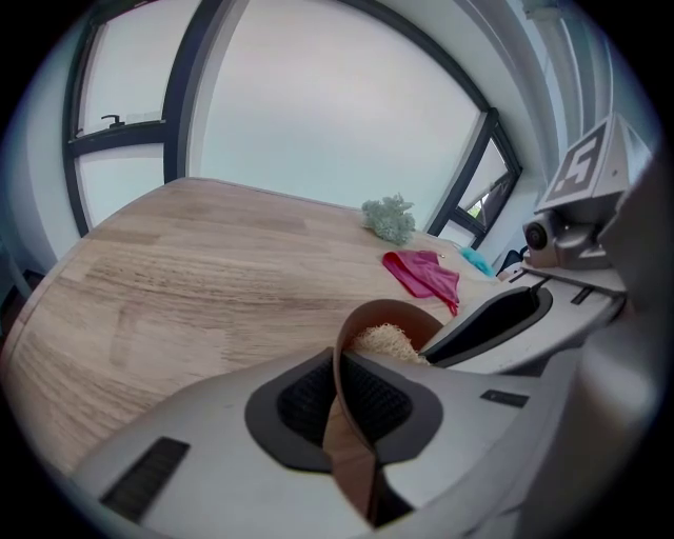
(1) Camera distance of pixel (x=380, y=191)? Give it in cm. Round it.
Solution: 87 cm
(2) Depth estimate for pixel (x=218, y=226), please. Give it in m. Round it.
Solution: 0.20 m
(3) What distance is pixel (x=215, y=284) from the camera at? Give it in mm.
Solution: 132 mm
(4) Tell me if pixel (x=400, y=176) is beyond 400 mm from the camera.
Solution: yes
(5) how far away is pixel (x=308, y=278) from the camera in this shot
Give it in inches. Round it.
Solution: 7 in
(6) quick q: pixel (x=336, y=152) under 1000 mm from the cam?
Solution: yes
